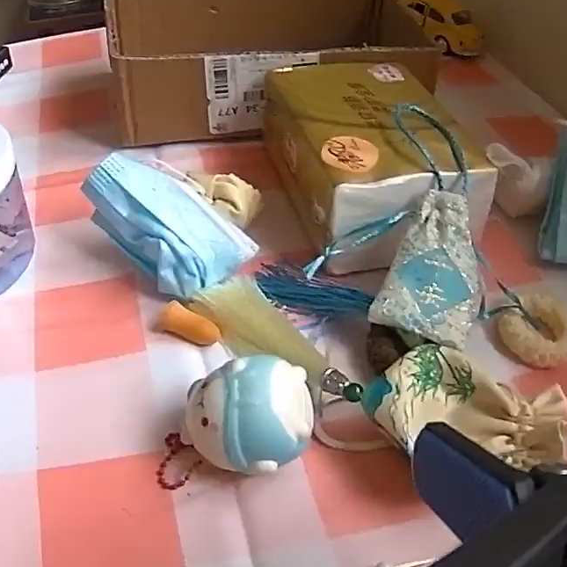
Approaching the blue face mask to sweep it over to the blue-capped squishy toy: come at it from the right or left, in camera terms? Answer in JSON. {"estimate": "left"}
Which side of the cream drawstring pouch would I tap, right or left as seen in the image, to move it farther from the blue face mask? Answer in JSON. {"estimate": "left"}
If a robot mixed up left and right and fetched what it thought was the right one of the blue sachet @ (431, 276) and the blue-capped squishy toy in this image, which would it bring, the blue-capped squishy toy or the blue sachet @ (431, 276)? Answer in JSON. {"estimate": "the blue-capped squishy toy"}
